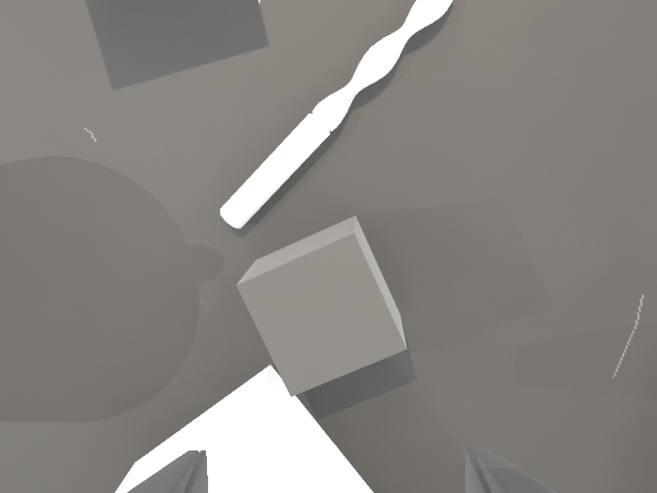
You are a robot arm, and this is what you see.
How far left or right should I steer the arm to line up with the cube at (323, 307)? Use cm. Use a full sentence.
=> Taken left-right from the claw, the cube at (323, 307) is located 0.3cm left.
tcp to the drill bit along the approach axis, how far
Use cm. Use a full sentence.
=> The forward distance from the fingertips along the tool axis to the drill bit is 5.3cm.
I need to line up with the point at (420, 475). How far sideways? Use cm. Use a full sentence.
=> The side-to-side move that centers the gripper on the point at (420, 475) is 2.7cm right.
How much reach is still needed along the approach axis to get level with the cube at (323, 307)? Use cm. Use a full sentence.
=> In the gripper's forward direction, the gap from the tips to the cube at (323, 307) measures 2.8cm.
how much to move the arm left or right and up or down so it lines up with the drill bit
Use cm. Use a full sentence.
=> Getting the TCP in line with the drill bit takes 0.3cm left and 7.5cm up.
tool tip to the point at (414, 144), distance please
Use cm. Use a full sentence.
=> Distance from the claw tips to the point at (414, 144) is estimated at 9.2cm.
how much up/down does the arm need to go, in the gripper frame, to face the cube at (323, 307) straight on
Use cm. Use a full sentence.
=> In the gripper's own frame, the cube at (323, 307)'s up/down displacement from the approach line is 2.9cm up.
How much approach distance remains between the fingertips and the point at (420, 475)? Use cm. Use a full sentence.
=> The along-axis distance from the fingertips to the point at (420, 475) works out to 5.9cm.
